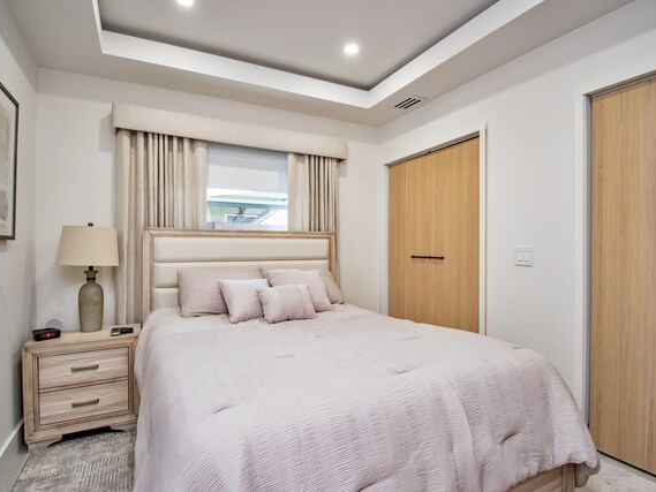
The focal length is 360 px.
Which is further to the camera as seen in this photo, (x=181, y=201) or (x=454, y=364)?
(x=181, y=201)

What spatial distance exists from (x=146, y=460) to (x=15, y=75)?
7.64 feet

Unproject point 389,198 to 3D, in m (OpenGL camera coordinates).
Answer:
(0.67, 0.52, -4.00)

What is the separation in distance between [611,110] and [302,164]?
2.40 m

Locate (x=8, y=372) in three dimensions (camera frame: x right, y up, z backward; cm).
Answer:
(-182, -72, -203)

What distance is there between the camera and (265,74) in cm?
302

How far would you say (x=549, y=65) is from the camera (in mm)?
2406

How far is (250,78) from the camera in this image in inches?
117

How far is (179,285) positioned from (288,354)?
1501mm

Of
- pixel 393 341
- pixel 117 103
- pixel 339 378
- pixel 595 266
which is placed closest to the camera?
pixel 339 378

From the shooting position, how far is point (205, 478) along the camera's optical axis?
2.95 feet

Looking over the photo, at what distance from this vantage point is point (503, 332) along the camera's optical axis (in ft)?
8.88

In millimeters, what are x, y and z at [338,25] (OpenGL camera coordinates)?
(71, 1529, -2521)

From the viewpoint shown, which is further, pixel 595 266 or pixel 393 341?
pixel 595 266

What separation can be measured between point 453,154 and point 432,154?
0.85ft

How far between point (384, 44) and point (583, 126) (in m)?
1.48

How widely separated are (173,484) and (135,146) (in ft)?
8.79

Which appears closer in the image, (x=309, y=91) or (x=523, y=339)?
(x=523, y=339)

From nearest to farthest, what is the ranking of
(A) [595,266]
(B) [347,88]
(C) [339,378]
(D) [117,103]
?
1. (C) [339,378]
2. (A) [595,266]
3. (D) [117,103]
4. (B) [347,88]

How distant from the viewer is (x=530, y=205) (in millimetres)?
2528

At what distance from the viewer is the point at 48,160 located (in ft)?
8.72

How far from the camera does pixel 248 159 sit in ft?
11.3

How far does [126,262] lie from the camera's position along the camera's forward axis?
2.79m
